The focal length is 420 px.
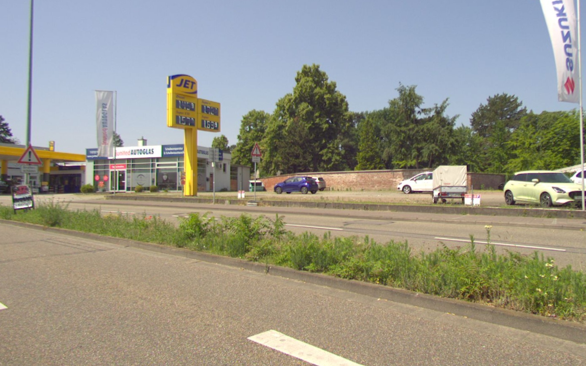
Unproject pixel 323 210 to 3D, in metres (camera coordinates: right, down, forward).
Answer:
(1.56, 1.30, 20.70)

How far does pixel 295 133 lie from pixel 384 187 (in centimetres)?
1576

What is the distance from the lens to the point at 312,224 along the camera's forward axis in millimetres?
14383

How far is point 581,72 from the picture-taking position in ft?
45.8

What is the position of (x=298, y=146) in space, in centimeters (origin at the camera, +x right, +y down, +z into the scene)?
(86, -463, 5457)

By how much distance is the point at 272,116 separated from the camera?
3019 inches

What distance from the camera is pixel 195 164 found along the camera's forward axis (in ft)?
95.8

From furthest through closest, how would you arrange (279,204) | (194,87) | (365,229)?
(194,87), (279,204), (365,229)

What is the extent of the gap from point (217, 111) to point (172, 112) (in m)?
3.73

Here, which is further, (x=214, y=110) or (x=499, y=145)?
(x=499, y=145)

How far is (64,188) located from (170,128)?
138 ft

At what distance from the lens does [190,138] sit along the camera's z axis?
29.0 meters

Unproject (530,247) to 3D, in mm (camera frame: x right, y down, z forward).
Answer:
(5082, 1352, 8587)

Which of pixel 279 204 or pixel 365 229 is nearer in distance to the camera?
pixel 365 229

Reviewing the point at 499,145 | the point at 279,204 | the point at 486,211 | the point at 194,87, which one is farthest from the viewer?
the point at 499,145

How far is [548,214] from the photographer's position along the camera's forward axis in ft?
46.8

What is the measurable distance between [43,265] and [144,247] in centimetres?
199

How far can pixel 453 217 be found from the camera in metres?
15.0

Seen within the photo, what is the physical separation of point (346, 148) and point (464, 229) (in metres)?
59.5

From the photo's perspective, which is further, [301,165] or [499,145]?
[499,145]

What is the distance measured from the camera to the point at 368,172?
182ft

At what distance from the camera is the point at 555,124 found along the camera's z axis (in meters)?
69.8

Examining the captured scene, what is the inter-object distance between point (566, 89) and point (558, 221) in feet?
14.7
